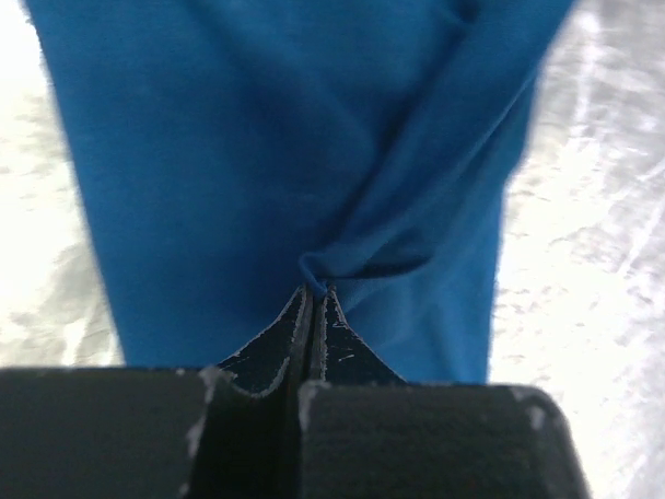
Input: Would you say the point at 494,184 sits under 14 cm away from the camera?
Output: No.
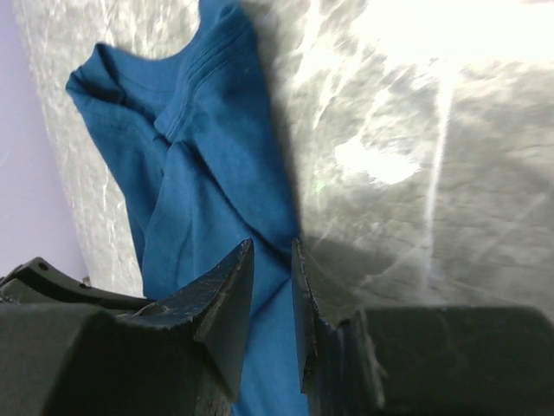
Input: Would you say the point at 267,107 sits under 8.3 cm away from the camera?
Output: No.
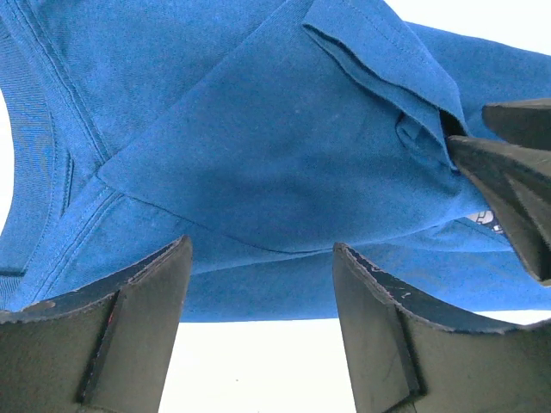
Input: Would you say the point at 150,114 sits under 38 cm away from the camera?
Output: Yes.
